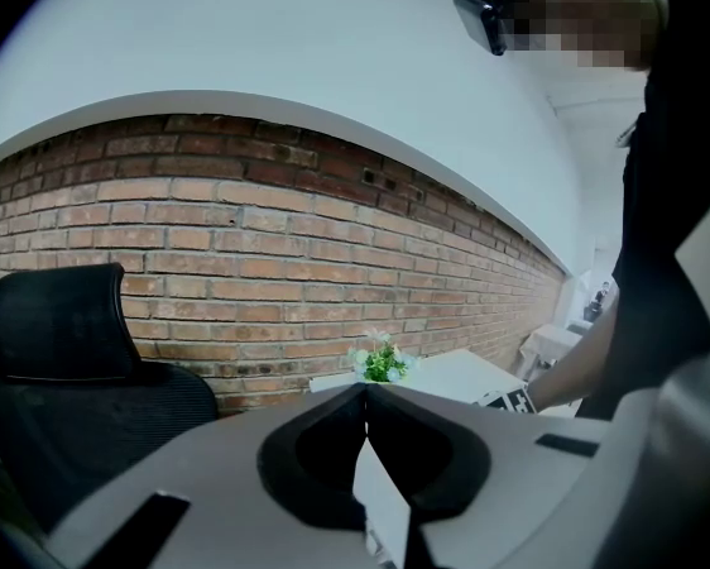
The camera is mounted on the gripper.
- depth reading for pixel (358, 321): 60.4 cm
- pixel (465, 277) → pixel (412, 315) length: 33.4 cm
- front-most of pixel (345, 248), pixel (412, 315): pixel (345, 248)
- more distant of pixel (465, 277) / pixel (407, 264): pixel (465, 277)
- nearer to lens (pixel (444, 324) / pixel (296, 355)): pixel (296, 355)
